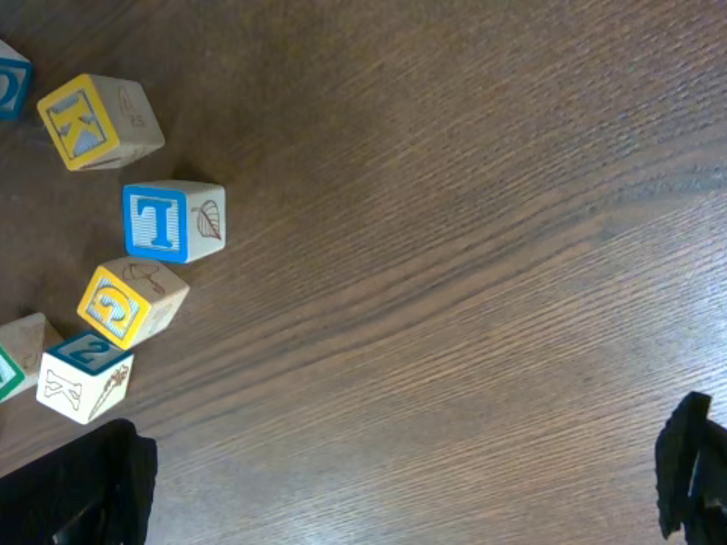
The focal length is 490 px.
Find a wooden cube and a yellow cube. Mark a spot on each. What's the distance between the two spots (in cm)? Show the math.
Wooden cube: pixel (97, 111), depth ≈ 19.7 cm
Yellow cube: pixel (134, 295), depth ≈ 21.6 cm
Difference in the image plane ≈ 7.6 cm
Depth difference = 21.6 − 19.7 = 1.9 cm
Distance = √(difference in the image plane² + depth difference²) = √(7.6² + 1.9²) = 7.8 cm
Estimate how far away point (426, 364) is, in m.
0.226
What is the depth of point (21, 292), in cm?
27.1
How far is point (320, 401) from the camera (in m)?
0.244
